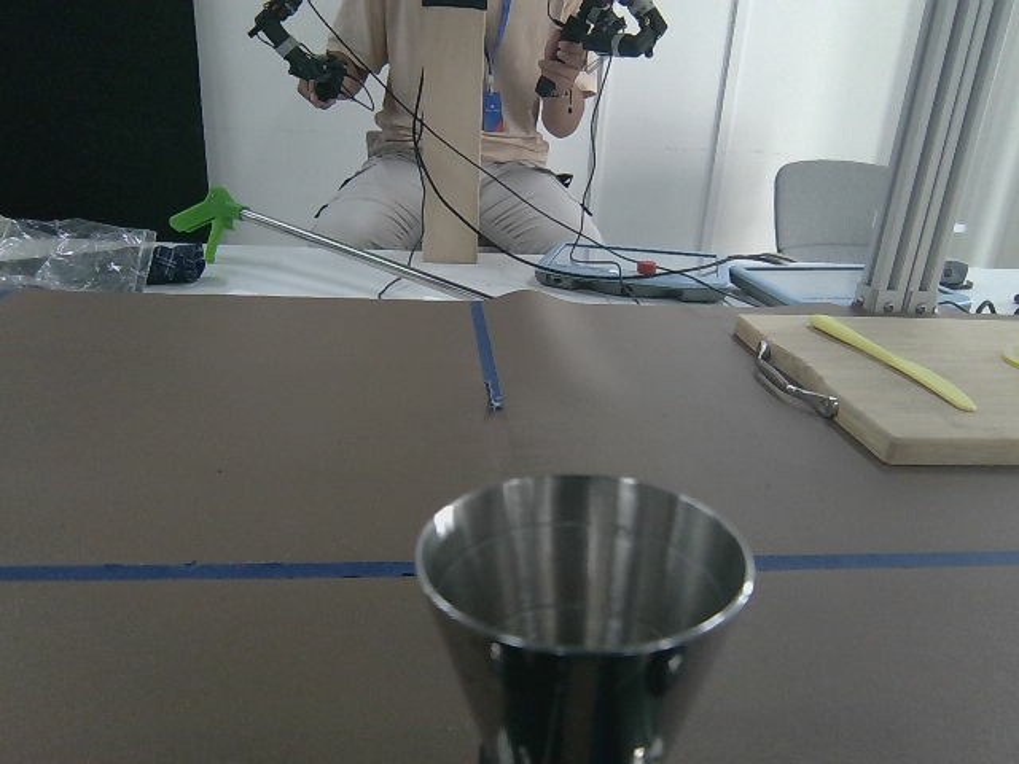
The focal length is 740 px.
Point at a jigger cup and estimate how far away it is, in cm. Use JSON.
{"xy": [581, 592], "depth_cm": 21.4}
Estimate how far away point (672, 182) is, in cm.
259.1
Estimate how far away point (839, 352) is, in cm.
53.8
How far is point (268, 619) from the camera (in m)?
0.270
